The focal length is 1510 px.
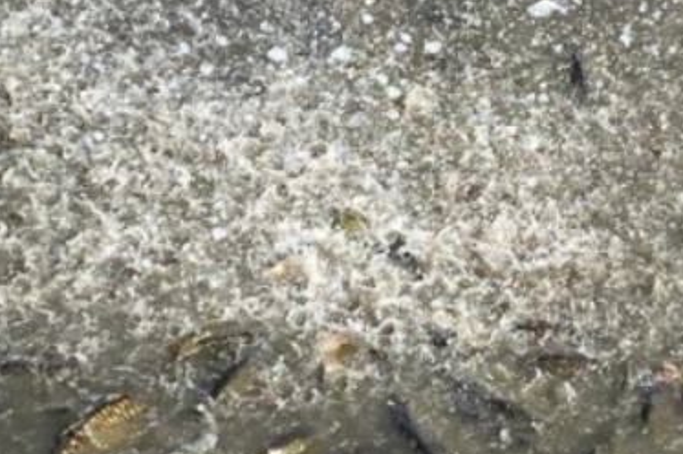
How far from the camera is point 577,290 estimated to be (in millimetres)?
5748

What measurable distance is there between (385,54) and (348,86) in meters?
0.30

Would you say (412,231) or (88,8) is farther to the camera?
(88,8)

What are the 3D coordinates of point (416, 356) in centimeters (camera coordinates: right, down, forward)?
(27, 47, 552)

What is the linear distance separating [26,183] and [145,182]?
0.48 metres

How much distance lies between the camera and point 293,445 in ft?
17.0

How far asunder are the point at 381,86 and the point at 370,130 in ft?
1.04

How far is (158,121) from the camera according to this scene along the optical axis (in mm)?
6595

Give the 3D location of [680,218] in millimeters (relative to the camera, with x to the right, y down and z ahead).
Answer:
(1373, -33, 6053)

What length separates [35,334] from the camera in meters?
5.66

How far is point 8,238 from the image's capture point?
19.8 ft

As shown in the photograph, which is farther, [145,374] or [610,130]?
[610,130]

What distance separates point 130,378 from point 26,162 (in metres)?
1.34

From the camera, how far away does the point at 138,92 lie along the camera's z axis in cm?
676

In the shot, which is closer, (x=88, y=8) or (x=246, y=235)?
(x=246, y=235)

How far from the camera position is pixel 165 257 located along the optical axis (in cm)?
595

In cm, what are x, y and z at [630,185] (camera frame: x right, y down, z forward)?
(120, -17, 621)

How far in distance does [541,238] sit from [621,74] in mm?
1233

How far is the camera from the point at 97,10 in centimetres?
723

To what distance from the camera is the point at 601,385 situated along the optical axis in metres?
5.38

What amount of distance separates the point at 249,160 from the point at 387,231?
2.42 feet
